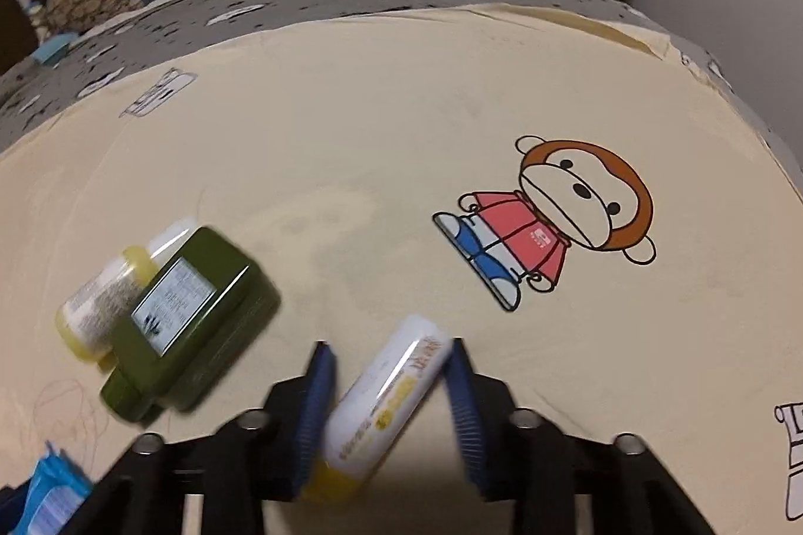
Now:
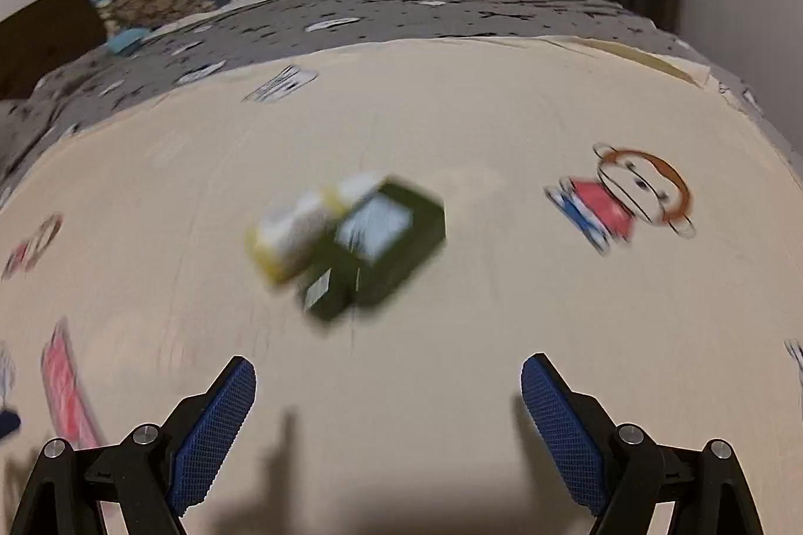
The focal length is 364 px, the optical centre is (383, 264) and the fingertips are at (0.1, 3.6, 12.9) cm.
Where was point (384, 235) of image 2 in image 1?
[179, 319]
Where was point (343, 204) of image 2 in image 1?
[150, 270]
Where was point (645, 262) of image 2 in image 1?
[574, 316]
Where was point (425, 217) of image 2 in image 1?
[231, 288]
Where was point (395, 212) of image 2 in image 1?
[195, 285]
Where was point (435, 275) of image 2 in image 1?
[260, 361]
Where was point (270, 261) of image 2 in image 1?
[78, 350]
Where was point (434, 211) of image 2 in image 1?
[246, 276]
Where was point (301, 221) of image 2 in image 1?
[103, 299]
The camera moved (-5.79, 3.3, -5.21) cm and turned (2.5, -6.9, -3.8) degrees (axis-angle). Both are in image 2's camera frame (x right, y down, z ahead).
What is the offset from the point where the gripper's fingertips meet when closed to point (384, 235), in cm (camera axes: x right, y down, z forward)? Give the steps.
In image 1: (179, 319)
Lens distortion: too large to triangulate
Depth by eye ≈ 16.7 cm
Right of the camera = (x - centre x) · depth / focal length = (384 - 383) · 16.7 / 364 = 0.0 cm
Down from the camera = (y - centre y) · depth / focal length = (235 - 264) · 16.7 / 364 = -1.3 cm
Offset = (right, down, depth) - fingertips = (0.0, -1.3, 16.7) - (0.1, 3.6, 12.9) = (-0.1, -4.9, 3.8) cm
Between the fingers? no
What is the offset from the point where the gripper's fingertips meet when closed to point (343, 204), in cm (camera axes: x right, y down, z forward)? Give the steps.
In image 1: (150, 270)
Lens distortion: too large to triangulate
Depth by eye ≈ 18.8 cm
Right of the camera = (x - centre x) · depth / focal length = (343 - 383) · 18.8 / 364 = -2.1 cm
Down from the camera = (y - centre y) · depth / focal length = (204 - 264) · 18.8 / 364 = -3.1 cm
Offset = (right, down, depth) - fingertips = (-2.1, -3.1, 18.8) - (0.1, 3.6, 12.9) = (-2.2, -6.7, 5.9) cm
Between the fingers? no
